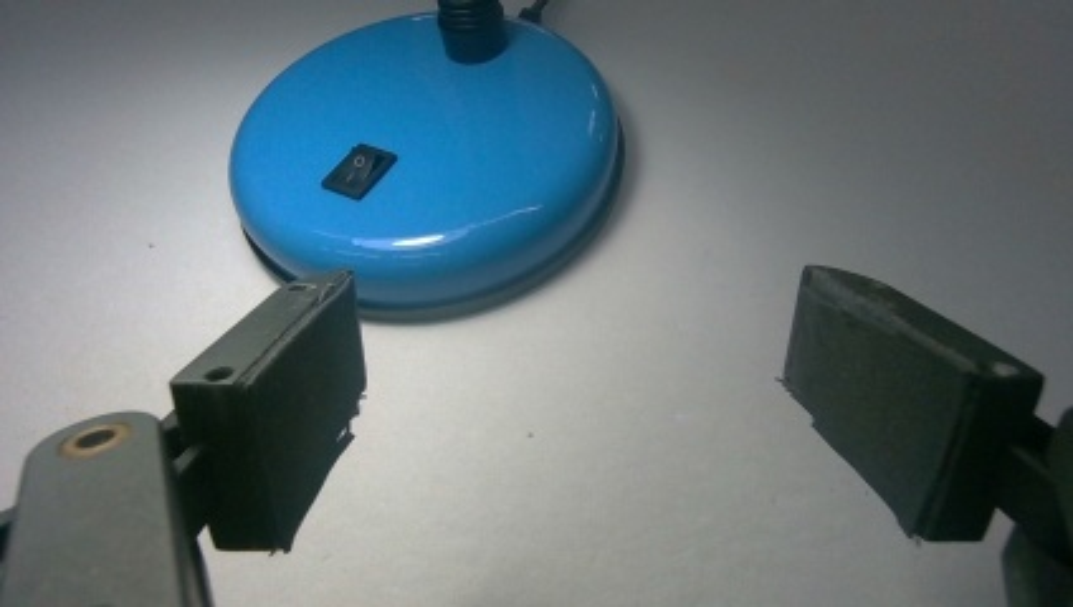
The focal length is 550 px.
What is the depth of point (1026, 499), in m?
0.062
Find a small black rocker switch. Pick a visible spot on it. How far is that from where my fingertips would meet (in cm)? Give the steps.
Where the fingertips would meet: at (579, 335), depth ≈ 11.2 cm
Small black rocker switch: at (358, 168), depth ≈ 17.5 cm
Forward = object depth - fingertip depth = 17.5 - 11.2 = 6.3 cm
Right of the fingertips ≈ -6.5 cm
Down from the fingertips ≈ -5.0 cm
Distance = sqrt(forward^2 + right^2 + down^2) = sqrt(6.3^2 + (-6.5)^2 + (-5.0)^2) = 10.3 cm
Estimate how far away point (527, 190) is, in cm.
17.0
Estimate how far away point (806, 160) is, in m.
0.201
